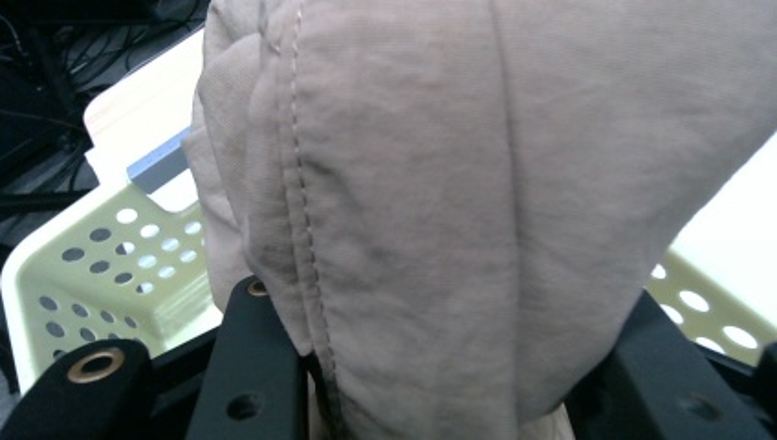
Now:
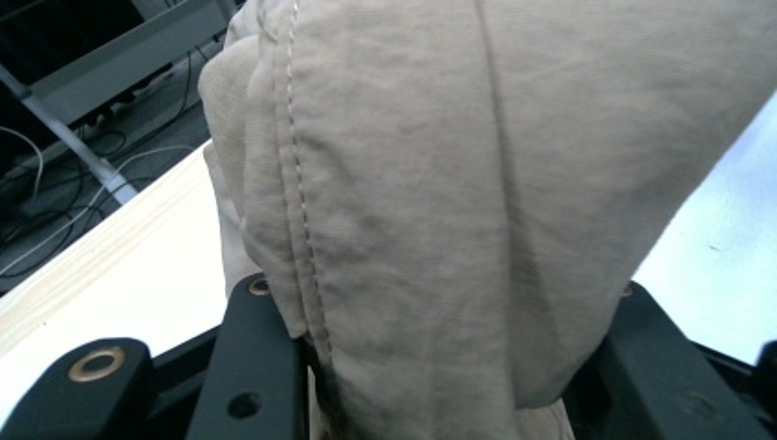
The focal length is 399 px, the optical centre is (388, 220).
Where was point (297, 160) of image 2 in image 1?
moved
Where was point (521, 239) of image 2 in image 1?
moved
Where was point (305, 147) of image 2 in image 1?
moved
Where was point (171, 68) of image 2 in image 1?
out of view
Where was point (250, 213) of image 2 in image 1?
moved
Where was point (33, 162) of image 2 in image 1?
out of view
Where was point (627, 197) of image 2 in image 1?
moved
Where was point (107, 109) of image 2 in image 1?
out of view
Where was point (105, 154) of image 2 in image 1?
out of view
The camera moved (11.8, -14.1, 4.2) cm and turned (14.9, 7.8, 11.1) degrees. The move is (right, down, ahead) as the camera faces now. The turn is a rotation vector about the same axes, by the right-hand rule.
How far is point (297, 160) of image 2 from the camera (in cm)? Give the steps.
Match in image 1: it moved, so can't triangulate
Depth ≈ 5.9 cm
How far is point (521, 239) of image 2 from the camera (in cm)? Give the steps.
Match in image 1: it moved, so can't triangulate
Depth ≈ 5.8 cm
